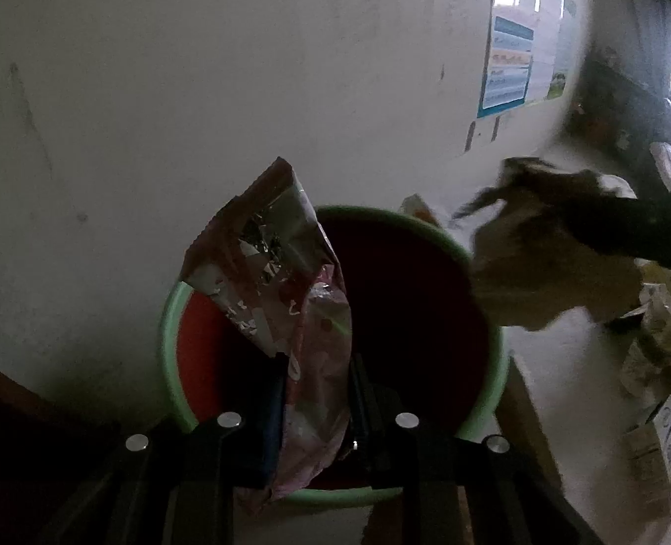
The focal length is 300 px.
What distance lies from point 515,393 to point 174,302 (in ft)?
0.85

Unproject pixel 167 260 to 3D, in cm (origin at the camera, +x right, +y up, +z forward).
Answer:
(-20.1, 1.7, 32.5)

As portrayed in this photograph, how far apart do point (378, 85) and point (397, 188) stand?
0.23 m

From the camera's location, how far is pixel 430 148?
1.857 feet

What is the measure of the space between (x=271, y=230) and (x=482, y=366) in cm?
15.7

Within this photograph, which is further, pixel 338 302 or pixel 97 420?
pixel 97 420

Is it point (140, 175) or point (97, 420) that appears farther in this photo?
point (97, 420)

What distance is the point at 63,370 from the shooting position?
271mm

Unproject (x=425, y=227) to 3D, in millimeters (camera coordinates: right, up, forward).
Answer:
(74, 38, 240)

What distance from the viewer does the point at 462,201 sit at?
1.031ft

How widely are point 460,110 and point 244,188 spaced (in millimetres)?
506

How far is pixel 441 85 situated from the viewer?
1.526ft

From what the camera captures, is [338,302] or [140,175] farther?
[140,175]

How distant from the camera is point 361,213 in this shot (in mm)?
263

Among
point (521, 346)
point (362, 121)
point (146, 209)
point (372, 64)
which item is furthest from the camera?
point (362, 121)

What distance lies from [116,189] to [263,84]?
7.35 inches

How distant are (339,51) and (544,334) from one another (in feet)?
1.23

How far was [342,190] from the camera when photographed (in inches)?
18.48

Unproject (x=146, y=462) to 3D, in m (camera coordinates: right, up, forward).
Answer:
(-0.046, -0.046, 0.052)

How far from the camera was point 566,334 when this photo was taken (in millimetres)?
207

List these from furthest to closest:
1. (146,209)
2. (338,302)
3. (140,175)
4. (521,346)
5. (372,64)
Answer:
(372,64) > (146,209) > (140,175) > (521,346) > (338,302)

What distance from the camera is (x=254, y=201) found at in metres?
0.12

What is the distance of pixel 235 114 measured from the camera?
10.91 inches
